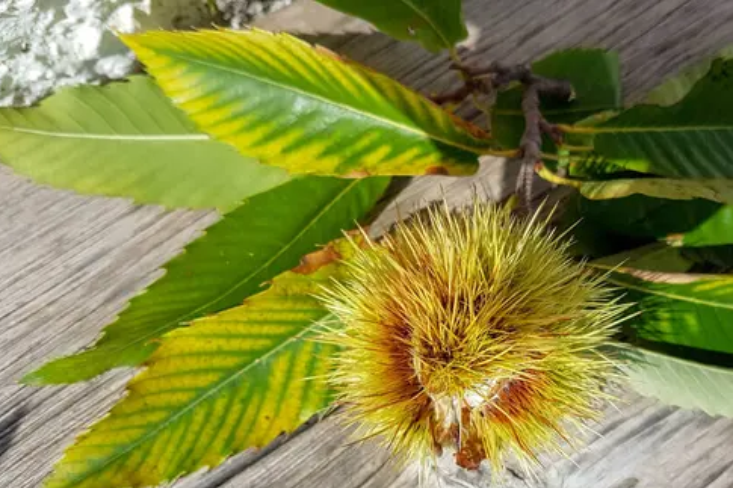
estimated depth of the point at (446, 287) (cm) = 33.5
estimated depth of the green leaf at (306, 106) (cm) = 34.7
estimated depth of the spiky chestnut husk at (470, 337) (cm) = 33.0
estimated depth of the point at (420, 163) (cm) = 36.0
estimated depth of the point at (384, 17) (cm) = 37.6
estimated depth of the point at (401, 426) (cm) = 35.0
